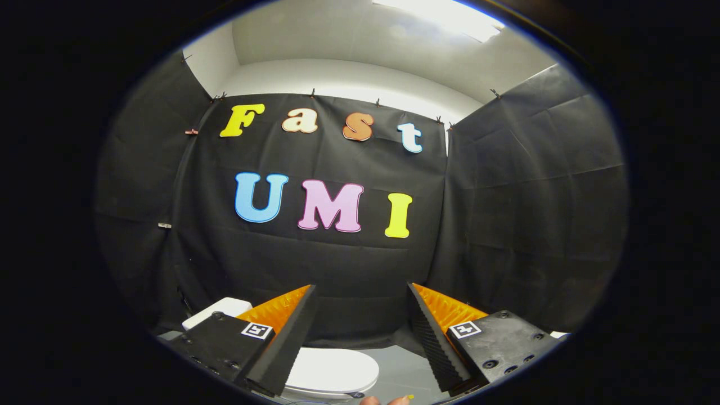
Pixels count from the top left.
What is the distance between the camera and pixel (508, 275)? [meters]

Estimated at 0.614 meters.

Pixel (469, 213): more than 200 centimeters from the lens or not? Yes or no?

No.

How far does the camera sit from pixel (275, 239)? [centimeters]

Pixel (275, 239) sits about 89.1 centimeters away.

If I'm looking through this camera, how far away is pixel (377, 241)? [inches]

Roughly 41.2 inches.

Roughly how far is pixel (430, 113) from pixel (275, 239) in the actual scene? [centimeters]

Somewhere around 161.8 centimeters.

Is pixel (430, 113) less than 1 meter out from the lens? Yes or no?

No.

